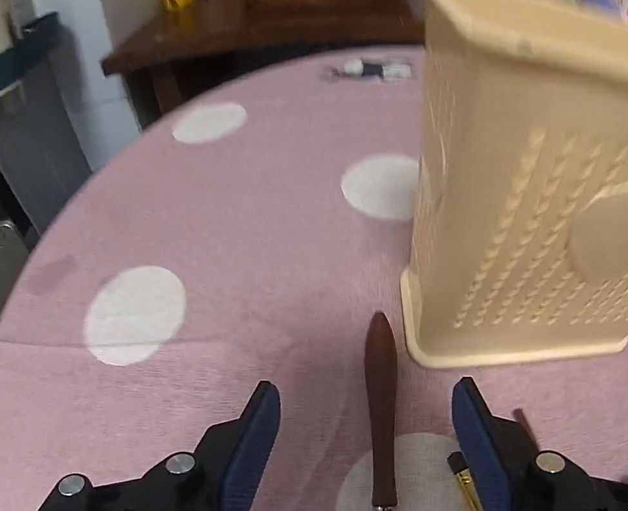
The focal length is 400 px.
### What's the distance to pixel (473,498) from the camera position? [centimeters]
The camera is 13.4 cm from pixel (473,498).

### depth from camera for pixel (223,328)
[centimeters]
Roughly 20.3 cm from the viewpoint.

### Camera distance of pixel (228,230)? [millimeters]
Maybe 250 mm.

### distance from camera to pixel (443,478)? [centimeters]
Approximately 14.3 cm.

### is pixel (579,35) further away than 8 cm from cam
Yep.

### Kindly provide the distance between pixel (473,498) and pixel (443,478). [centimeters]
Roughly 1.6 cm.

